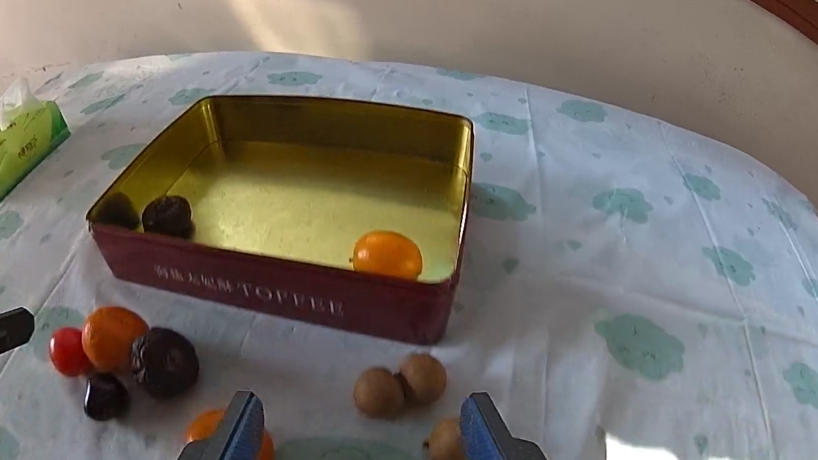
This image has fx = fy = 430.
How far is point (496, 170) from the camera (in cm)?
33.9
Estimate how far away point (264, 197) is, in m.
0.318
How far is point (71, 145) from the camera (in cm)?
40.4
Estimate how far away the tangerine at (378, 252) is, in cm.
24.0
